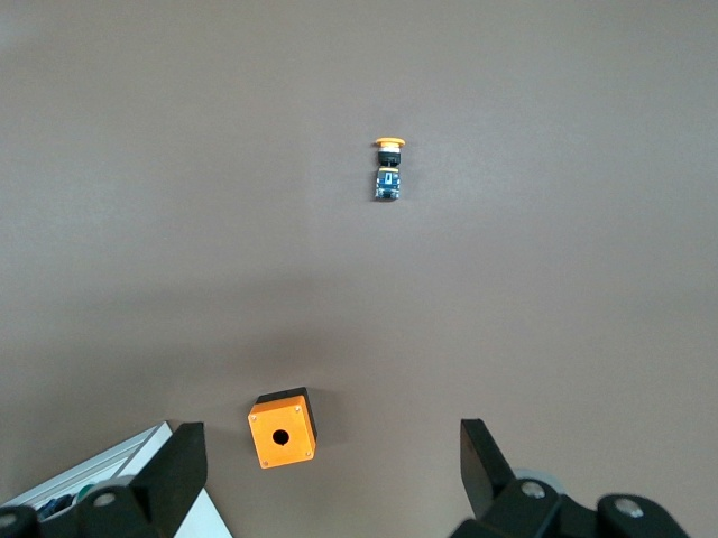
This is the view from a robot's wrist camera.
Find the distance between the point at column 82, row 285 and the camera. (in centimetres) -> 60.3 centimetres
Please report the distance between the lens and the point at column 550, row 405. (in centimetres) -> 62.5 centimetres
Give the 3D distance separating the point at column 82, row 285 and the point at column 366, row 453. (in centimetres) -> 47.0 centimetres
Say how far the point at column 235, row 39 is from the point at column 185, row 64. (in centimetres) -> 7.3 centimetres
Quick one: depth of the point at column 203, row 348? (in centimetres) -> 61.5 centimetres
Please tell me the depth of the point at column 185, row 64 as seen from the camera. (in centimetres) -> 56.7 centimetres
